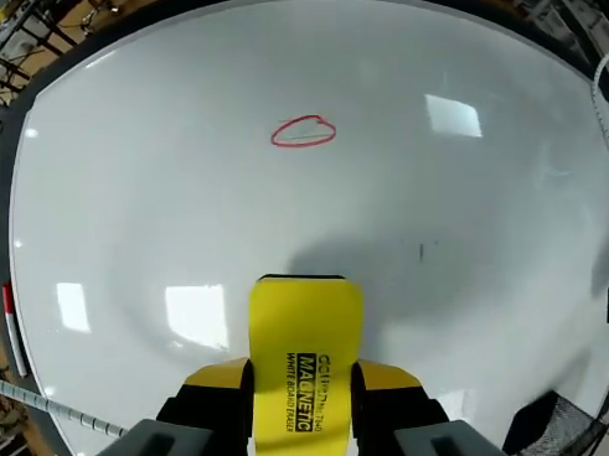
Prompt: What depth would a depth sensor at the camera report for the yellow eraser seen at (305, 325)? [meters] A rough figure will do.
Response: The camera is separated from the yellow eraser seen at (305, 325) by 0.09 meters.

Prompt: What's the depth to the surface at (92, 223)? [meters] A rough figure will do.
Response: The depth of the surface at (92, 223) is 0.16 meters.

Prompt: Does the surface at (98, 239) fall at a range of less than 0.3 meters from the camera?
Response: yes

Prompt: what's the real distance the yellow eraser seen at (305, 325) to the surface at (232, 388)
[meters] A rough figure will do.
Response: Between the yellow eraser seen at (305, 325) and the surface at (232, 388), the distance is 0.04 meters.

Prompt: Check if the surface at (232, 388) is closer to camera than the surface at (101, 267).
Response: yes

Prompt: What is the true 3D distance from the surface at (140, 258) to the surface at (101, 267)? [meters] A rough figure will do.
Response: In the real scene, the surface at (140, 258) and the surface at (101, 267) are separated by 0.05 meters, point to point.

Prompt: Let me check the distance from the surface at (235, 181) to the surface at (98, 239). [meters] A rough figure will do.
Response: The surface at (98, 239) lies at a distance from the surface at (235, 181) of about 0.13 meters.

